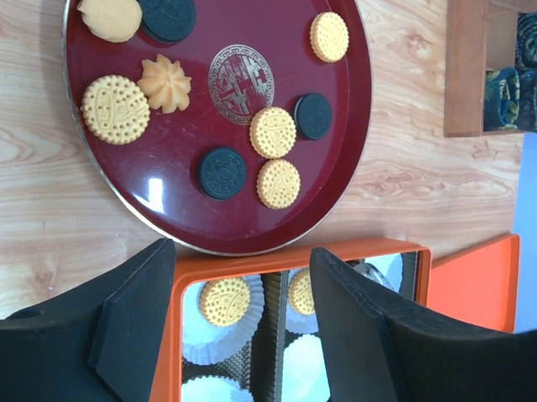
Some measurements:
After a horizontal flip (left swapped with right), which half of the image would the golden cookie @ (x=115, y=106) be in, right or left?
right
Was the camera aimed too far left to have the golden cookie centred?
no
